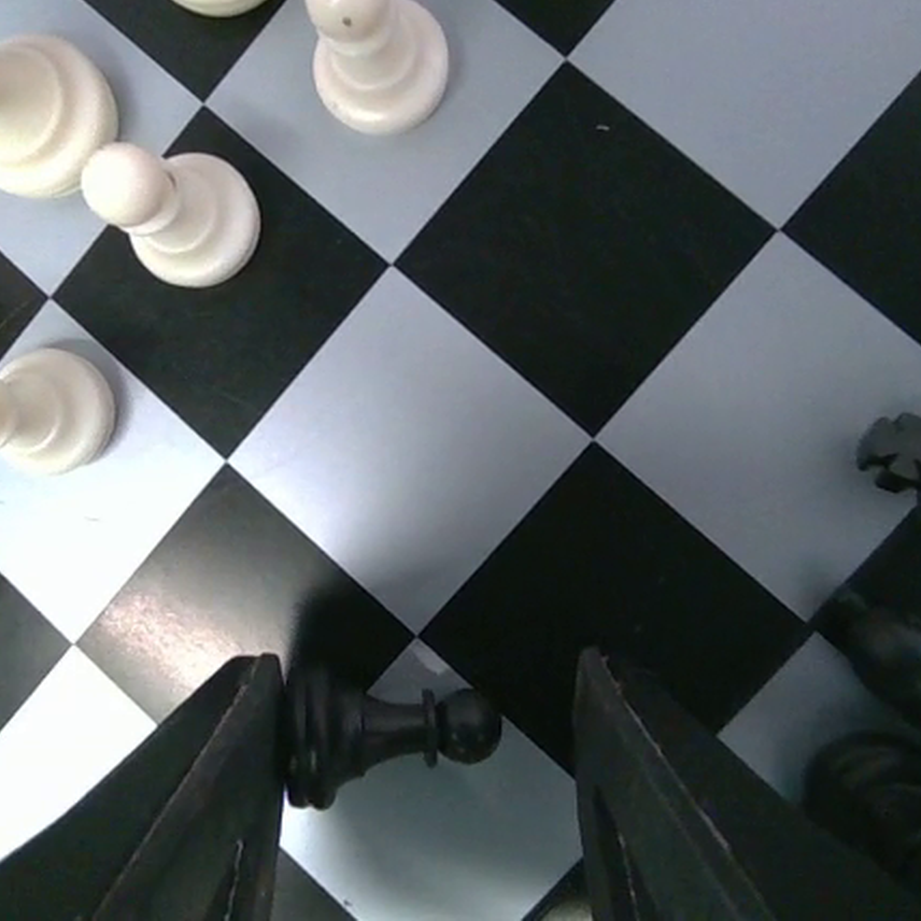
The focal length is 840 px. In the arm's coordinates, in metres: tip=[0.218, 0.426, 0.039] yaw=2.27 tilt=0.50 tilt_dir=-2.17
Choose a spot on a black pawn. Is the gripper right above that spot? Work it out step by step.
Black pawn: pixel (345, 732)
Spot straight below the gripper: (430, 704)
Offset right in the picture ≈ -0.008 m
Offset up in the picture ≈ -0.002 m
Picture right, in the arm's axes = (cos(yaw), sin(yaw)) = (cos(2.27), sin(2.27)) = (-0.644, 0.765)
Picture up, in the arm's axes = (-sin(yaw), cos(yaw)) = (-0.765, -0.644)
Move = offset right × picture right + offset up × picture up = -0.008 × (-0.644, 0.765) + (-0.002) × (-0.765, -0.644) = (0.007, -0.005) m
Target = tip + move = (0.218, 0.426) + (0.007, -0.005) = (0.225, 0.421) m
Length of the move = √(0.007² + (-0.005)²) = 0.009 m
Lined up (within 0.02 m)? 0.009 < 0.02, so yes
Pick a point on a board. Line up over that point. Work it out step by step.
Board: pixel (541, 373)
Spot straight below the gripper: (430, 704)
Offset right in the picture ≈ 0.012 m
Offset up in the picture ≈ 0.038 m
Picture right, in the arm's axes = (cos(yaw), sin(yaw)) = (cos(2.27), sin(2.27)) = (-0.644, 0.765)
Picture up, in the arm's axes = (-sin(yaw), cos(yaw)) = (-0.765, -0.644)
Move = offset right × picture right + offset up × picture up = 0.012 × (-0.644, 0.765) + 0.038 × (-0.765, -0.644) = (-0.037, -0.015) m
Target = tip + move = (0.218, 0.426) + (-0.037, -0.015) = (0.181, 0.411) m
Length of the move = √((-0.037)² + (-0.015)²) = 0.040 m
Lined up already (within 0.02 m)? 0.040 ≥ 0.02, so no
